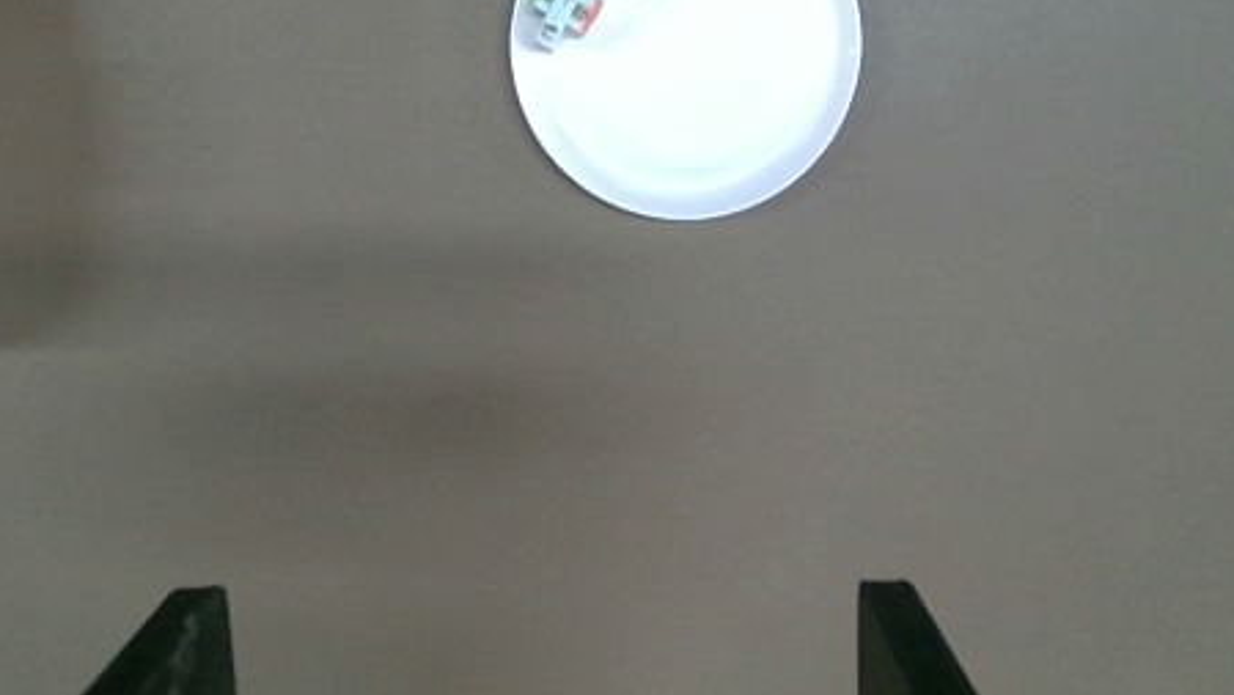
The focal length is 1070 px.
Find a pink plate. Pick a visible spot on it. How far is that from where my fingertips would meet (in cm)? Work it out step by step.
Where the fingertips would meet: pixel (543, 603), depth ≈ 16.4 cm
Pink plate: pixel (732, 89), depth ≈ 57.9 cm
Forward = object depth - fingertip depth = 57.9 - 16.4 = 41.5 cm
Right of the fingertips ≈ 7.5 cm
Down from the fingertips ≈ -12.9 cm
Straight-line distance = sqrt(forward^2 + right^2 + down^2) = sqrt(41.5^2 + 7.5^2 + (-12.9)^2) = 44.1 cm
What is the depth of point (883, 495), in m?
0.604
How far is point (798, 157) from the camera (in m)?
0.576
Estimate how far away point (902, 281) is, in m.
0.591
